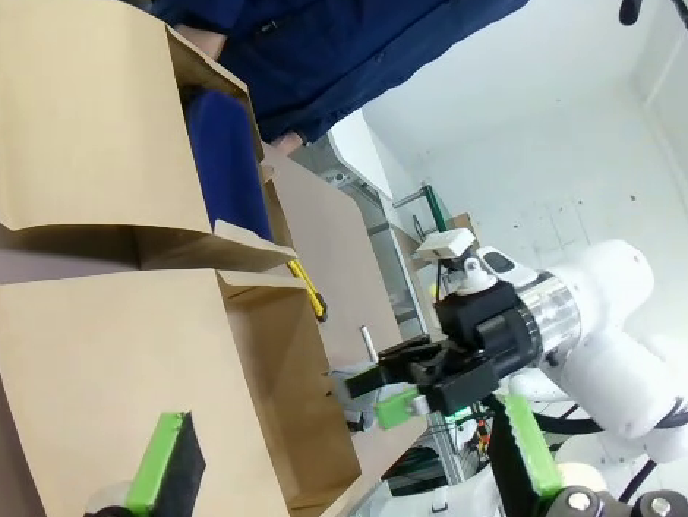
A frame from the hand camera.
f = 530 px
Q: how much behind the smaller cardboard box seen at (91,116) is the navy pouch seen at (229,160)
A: Approximately 8.2 inches.
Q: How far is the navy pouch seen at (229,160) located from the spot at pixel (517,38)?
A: Approximately 110.4 inches.
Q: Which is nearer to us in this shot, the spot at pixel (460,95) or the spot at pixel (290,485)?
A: The spot at pixel (290,485).
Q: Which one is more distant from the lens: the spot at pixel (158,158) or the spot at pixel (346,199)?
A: The spot at pixel (346,199).
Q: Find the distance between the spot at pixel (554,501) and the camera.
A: Approximately 3.6 inches.
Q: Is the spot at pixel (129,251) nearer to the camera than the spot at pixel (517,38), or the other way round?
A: The spot at pixel (129,251).
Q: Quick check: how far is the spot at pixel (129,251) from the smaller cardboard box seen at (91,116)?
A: Approximately 5.3 inches.
